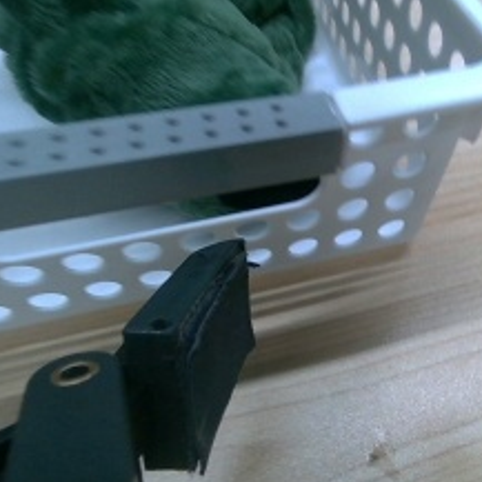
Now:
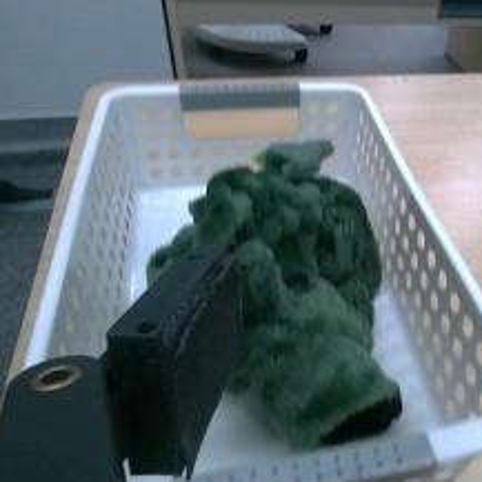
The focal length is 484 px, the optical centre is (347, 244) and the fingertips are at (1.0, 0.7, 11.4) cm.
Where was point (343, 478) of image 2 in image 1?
[186, 146]
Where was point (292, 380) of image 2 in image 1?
[147, 86]
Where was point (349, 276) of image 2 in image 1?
[266, 16]
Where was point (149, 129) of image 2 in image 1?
out of view
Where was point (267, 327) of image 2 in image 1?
[106, 14]
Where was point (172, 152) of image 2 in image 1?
out of view
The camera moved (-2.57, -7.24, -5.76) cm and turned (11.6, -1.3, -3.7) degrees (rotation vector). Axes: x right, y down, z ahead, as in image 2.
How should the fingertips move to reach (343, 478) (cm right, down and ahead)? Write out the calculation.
Match in image 1: (186, 146)
Lens distortion: small
Without the rotation = (186, 146) rotated by (-11.6, 1.3, 3.7) degrees = (205, 236)
Shift in y = 236 − 478 = -242 px
Pixels from centre = 236 − 244 = -8 px
Depth = (focal length × move down − pixels from centre × move ahead) ÷ shift = (484 × (-7.24) − (-8) × (-5.76)) ÷ (-242) = (-3504.16 − 46.08) ÷ (-242) = -3550.24 ÷ (-242) = 14.7 cm
Right of the camera = (x − centre x) × depth ÷ focal length = (343 − 347) × 14.7 ÷ 484 = -0.1 cm
Down from the camera = (y − centre y) × depth ÷ focal length = (478 − 244) × 14.7 ÷ 484 = 7.1 cm
From the fingertips = (right, down, depth) − fingertips = (-0.1, 7.1, 14.7) − (1.0, 0.7, 11.4) = (-1.1, 6.4, 3.3) cm
Between the fingers? no
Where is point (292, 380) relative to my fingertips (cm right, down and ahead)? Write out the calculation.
Match in image 1: (147, 86)
Lens distortion: small
Without the rotation = (147, 86) rotated by (-11.6, 1.3, 3.7) degrees = (175, 179)
Shift in y = 179 − 380 = -201 px
Pixels from centre = 179 − 244 = -65 px
Depth = (focal length × move down − pixels from centre × move ahead) ÷ shift = (484 × (-7.24) − (-65) × (-5.76)) ÷ (-201) = (-3504.16 − 374.4) ÷ (-201) = -3878.56 ÷ (-201) = 19.3 cm
Right of the camera = (x − centre x) × depth ÷ focal length = (292 − 347) × 19.3 ÷ 484 = -2.2 cm
Down from the camera = (y − centre y) × depth ÷ focal length = (380 − 244) × 19.3 ÷ 484 = 5.4 cm
From the fingertips = (right, down, depth) − fingertips = (-2.2, 5.4, 19.3) − (1.0, 0.7, 11.4) = (-3.2, 4.7, 7.9) cm
Between the fingers? no
